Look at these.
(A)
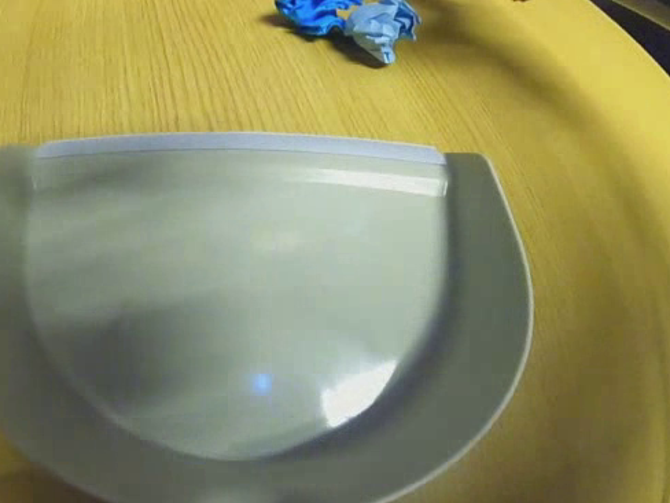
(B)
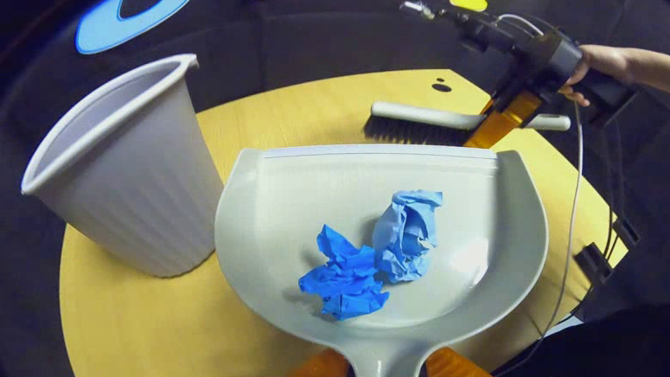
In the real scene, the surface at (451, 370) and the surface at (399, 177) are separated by 116 mm, point to point.
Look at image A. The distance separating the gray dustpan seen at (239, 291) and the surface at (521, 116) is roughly 174 mm.
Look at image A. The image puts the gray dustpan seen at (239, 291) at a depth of 133 mm.
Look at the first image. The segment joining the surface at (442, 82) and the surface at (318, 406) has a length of 174 mm.
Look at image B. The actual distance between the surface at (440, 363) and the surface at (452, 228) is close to 81 mm.
